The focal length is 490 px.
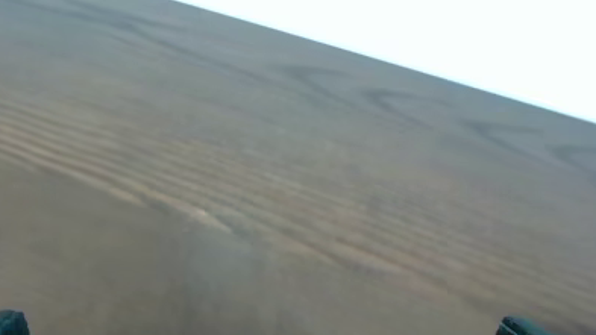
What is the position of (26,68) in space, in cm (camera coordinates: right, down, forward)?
(-23.5, -8.6, 40.7)

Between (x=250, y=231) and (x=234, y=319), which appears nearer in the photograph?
(x=234, y=319)

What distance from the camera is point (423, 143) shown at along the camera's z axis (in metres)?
0.474

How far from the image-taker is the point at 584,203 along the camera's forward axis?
46.4 centimetres

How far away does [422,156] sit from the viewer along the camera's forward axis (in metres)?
0.456

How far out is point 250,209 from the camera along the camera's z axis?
346mm

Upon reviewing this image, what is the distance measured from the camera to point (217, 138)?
399mm

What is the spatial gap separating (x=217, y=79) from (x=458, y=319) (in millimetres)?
297

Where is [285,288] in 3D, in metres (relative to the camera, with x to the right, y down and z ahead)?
(-0.008, 0.074, 0.301)

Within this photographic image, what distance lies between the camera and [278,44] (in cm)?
56.1

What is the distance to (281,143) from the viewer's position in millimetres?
416

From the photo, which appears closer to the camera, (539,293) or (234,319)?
(234,319)

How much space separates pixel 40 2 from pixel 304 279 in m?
0.421

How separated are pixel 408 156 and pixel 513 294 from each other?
148mm

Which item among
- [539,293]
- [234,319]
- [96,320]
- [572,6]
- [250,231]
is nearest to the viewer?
[96,320]

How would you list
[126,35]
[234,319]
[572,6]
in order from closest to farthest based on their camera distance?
[234,319]
[126,35]
[572,6]

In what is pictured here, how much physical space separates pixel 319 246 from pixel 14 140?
22.9 cm

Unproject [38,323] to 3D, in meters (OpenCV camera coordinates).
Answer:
(-0.132, 0.080, 0.240)

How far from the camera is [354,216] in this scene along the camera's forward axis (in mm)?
369

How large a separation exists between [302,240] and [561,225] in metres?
0.237

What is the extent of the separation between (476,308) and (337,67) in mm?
309

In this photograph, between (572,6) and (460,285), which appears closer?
(460,285)

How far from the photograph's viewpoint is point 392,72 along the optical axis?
0.578m
